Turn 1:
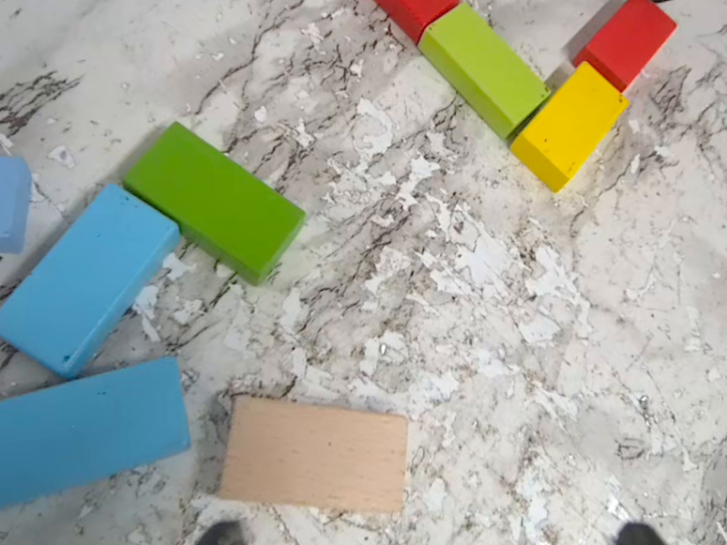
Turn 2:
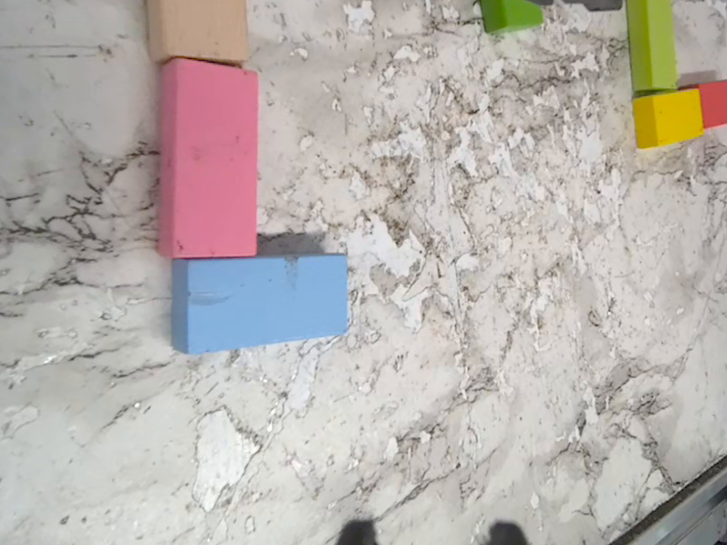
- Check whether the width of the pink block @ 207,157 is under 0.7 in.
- no
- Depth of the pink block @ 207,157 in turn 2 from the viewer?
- about 8.1 in
